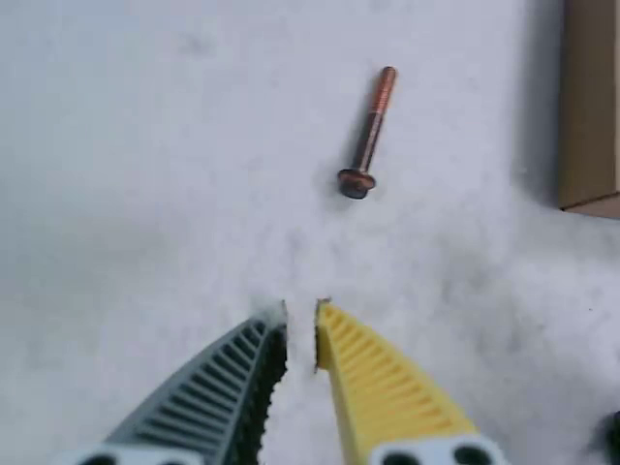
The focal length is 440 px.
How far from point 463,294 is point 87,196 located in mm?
202

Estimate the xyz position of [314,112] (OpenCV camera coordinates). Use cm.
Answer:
(0.2, -6.7, 24.4)

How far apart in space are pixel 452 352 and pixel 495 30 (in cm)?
19.3

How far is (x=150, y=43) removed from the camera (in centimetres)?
23.8

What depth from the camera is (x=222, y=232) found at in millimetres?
226

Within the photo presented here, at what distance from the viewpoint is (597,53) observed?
0.232 metres

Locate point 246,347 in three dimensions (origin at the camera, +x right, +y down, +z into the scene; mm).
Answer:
(-16, 29, 109)

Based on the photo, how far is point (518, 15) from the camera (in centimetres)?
27.0

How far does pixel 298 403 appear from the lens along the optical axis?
21.7 centimetres

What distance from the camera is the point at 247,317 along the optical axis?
221 mm

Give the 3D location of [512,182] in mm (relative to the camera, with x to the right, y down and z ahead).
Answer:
(116, -29, 251)

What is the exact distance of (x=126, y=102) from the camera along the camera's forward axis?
0.231 meters

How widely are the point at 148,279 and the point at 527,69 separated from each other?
24.8 cm

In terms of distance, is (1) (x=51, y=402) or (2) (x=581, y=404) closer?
(1) (x=51, y=402)

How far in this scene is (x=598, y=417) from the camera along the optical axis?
0.770ft

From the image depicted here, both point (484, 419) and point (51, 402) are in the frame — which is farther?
point (484, 419)

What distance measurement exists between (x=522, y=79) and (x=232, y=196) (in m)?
0.186

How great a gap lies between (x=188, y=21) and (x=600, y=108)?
22.3cm

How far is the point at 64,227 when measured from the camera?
0.217 m

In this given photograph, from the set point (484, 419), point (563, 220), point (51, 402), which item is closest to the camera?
point (51, 402)

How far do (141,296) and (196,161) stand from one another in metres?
0.074

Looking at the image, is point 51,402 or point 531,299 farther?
point 531,299

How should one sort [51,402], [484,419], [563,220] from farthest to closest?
[563,220] → [484,419] → [51,402]
